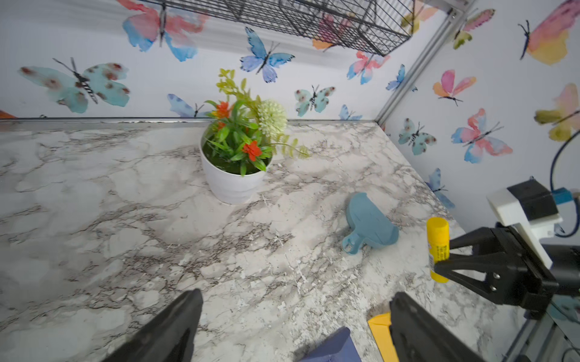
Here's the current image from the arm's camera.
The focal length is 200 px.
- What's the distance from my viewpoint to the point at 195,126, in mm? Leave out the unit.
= 511
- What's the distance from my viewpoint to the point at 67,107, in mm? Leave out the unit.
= 410
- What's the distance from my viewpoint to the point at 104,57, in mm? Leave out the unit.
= 375
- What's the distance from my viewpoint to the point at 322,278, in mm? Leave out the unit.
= 399
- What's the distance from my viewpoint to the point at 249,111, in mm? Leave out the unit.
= 330
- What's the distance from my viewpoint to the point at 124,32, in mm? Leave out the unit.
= 359
